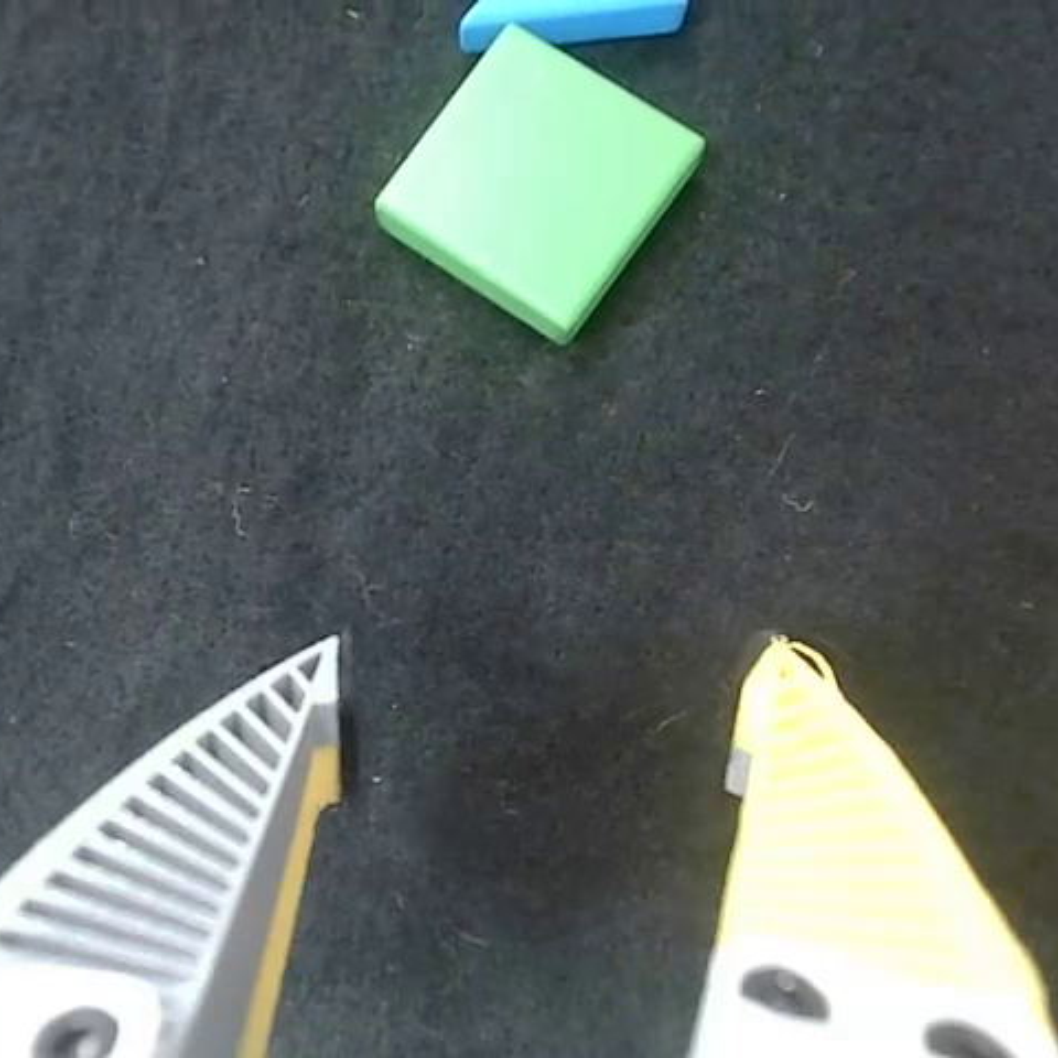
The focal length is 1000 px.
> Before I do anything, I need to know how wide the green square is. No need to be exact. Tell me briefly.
The real-world width of the green square is close to 4 centimetres.
